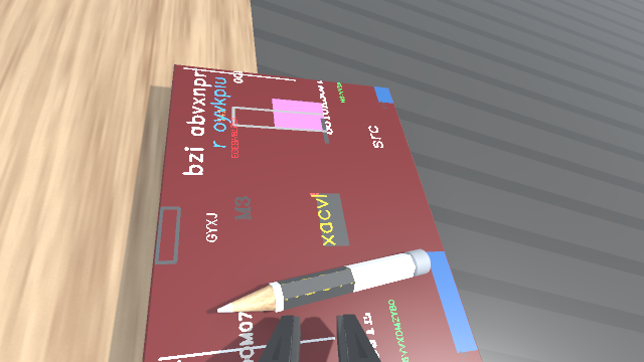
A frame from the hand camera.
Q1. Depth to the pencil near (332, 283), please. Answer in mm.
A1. 132mm.

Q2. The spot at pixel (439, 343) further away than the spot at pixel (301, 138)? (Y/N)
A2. N.

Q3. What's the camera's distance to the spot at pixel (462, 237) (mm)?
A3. 204mm.

